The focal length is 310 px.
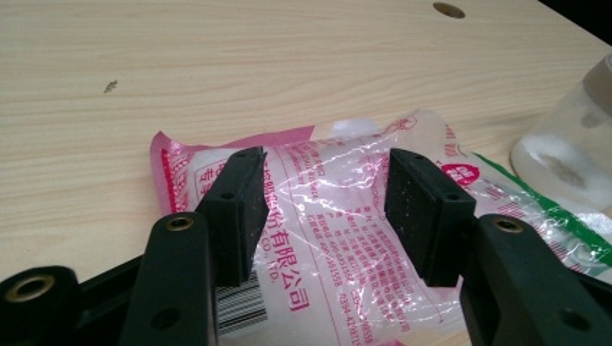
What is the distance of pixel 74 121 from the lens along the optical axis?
20.7cm

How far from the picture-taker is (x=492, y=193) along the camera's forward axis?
0.563 ft

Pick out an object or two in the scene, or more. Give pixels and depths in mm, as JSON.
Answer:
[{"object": "jar", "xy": [569, 144], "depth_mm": 224}, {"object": "bag", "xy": [339, 209], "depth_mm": 152}]

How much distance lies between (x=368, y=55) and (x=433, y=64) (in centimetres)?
7.7

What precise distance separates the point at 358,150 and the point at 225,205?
0.10m

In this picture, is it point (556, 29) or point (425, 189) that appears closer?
point (425, 189)

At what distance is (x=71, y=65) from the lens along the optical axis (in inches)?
9.40

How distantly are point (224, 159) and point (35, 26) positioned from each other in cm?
23.3

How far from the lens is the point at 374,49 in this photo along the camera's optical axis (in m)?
0.34

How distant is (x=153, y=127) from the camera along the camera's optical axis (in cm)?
21.6

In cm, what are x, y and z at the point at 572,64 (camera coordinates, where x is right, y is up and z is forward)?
(36.0, 14.8, 42.0)

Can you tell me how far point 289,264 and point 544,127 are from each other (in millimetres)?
237

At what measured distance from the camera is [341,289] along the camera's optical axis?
0.423ft

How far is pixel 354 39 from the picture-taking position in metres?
0.35

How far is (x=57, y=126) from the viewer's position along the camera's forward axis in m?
0.20

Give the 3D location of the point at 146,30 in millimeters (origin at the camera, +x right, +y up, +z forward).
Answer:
(-146, 130, 284)

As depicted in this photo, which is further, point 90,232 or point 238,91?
point 238,91

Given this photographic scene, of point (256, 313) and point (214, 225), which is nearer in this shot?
point (214, 225)
